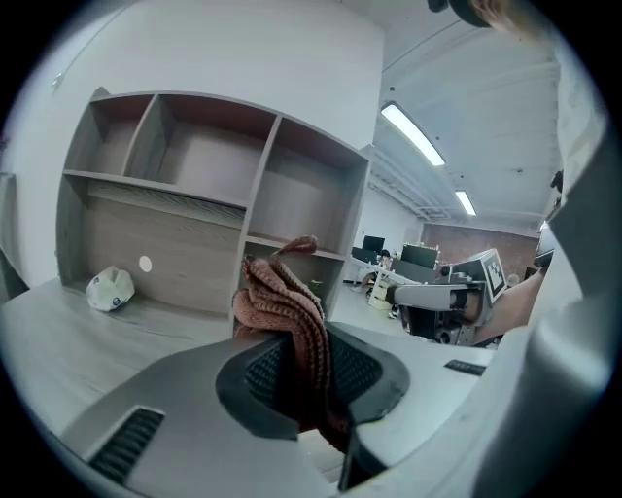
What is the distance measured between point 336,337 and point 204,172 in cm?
47.4

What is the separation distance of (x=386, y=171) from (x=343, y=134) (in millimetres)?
2971

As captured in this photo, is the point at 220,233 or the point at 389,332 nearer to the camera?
the point at 220,233

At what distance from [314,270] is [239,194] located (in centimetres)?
31.7

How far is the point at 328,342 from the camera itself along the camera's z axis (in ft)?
0.287

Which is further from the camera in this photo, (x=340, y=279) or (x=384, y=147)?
(x=384, y=147)

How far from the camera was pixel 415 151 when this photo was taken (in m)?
1.891

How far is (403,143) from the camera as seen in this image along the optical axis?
72.49 inches

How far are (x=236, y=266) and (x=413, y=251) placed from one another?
2572 millimetres

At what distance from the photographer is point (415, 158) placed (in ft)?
6.700

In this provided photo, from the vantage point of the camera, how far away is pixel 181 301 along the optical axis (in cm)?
35.8

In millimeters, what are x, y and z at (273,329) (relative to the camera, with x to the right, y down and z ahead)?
(-24, 52, 86)

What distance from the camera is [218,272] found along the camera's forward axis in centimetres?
38.9

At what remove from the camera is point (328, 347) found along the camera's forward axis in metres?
0.086

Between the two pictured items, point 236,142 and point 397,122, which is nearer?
point 236,142

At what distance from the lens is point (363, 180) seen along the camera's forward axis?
360 millimetres

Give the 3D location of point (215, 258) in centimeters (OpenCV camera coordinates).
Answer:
(-27.7, 2.7, 37.9)

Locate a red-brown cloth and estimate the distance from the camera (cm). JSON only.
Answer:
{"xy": [289, 304], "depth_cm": 8.6}
